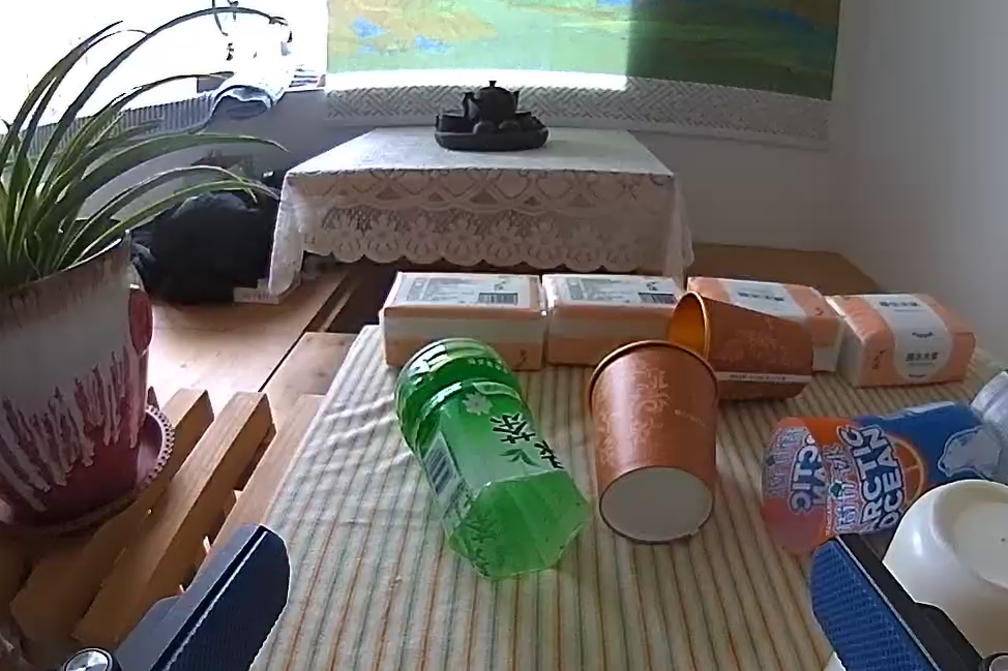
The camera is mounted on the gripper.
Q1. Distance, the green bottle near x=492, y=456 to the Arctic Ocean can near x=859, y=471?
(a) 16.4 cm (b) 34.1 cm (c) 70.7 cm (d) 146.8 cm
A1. (a) 16.4 cm

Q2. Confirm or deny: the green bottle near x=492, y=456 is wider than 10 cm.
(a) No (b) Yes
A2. (a) No

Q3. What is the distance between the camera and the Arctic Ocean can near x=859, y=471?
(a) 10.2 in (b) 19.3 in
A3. (a) 10.2 in

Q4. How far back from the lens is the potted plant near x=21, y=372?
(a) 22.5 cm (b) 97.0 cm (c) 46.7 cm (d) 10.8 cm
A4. (a) 22.5 cm

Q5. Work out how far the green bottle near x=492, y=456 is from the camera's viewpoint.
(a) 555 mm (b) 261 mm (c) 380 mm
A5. (b) 261 mm

